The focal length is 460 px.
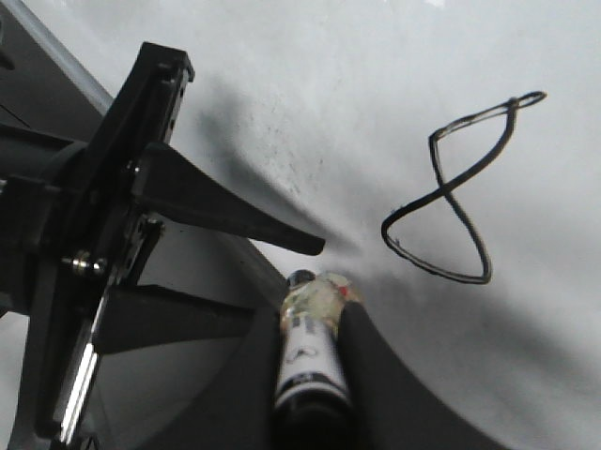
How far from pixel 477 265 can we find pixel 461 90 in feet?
0.224

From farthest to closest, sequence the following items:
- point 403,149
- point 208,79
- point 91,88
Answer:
point 91,88
point 208,79
point 403,149

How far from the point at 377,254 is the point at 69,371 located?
134mm

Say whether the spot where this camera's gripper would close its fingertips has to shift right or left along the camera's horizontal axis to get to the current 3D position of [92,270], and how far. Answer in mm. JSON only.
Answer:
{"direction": "left", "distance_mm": 73}

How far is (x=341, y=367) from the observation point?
0.274 ft

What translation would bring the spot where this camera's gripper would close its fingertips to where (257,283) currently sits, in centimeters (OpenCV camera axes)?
(-2.9, 1.0, 16.1)

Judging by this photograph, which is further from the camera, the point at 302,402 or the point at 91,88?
the point at 91,88

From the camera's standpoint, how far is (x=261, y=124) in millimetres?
247

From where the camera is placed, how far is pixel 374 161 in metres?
0.204

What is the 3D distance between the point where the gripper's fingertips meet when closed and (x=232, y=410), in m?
0.048

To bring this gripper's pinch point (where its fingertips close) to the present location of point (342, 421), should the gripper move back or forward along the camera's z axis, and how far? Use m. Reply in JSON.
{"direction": "back", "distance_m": 0.050}

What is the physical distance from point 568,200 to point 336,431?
0.129 m

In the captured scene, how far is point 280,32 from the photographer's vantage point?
0.222 metres

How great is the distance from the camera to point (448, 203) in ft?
0.608

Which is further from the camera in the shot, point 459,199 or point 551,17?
point 459,199

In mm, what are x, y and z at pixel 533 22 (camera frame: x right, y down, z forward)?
(74, -62, 149)

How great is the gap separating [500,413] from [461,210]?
0.088 m

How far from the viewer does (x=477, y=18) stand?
6.31 inches

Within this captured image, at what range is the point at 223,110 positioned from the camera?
266 mm

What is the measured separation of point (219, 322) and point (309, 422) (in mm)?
93

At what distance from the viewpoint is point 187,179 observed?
0.162 metres

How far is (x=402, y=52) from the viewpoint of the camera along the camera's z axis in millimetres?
182

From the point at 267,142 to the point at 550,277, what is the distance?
0.149 m

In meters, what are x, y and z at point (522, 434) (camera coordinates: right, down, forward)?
(0.089, 0.090, 0.190)

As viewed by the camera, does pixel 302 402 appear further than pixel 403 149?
No

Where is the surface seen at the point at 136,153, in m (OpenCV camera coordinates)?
(-0.063, -0.023, 0.174)

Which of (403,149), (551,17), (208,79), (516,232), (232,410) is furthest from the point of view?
(208,79)
